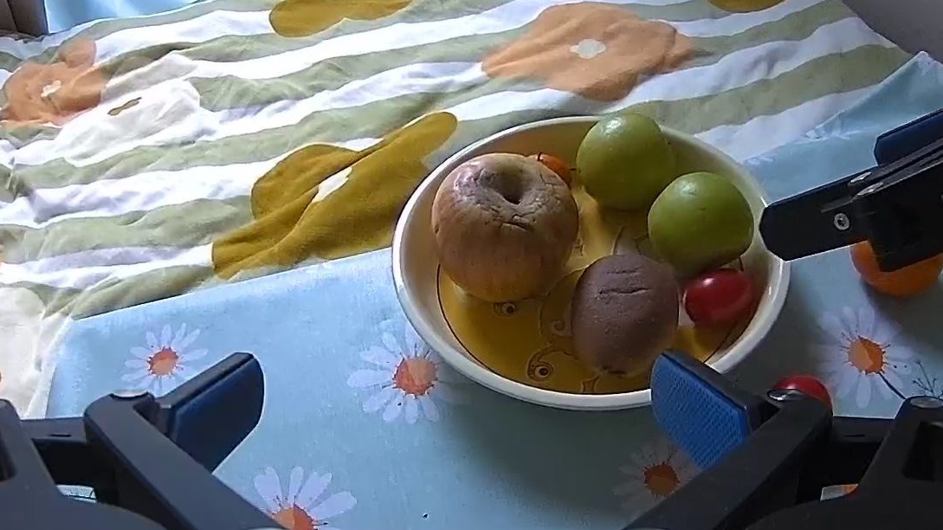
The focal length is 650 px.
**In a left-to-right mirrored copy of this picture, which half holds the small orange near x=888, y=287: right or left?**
Left

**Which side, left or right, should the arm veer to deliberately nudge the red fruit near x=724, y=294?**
Right

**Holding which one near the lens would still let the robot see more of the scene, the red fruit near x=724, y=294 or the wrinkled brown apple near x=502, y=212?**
The red fruit

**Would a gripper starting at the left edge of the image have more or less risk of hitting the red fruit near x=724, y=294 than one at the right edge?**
Less

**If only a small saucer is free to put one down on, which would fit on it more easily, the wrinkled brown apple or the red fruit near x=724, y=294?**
The red fruit

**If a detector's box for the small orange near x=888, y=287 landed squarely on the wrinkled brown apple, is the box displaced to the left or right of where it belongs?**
Left

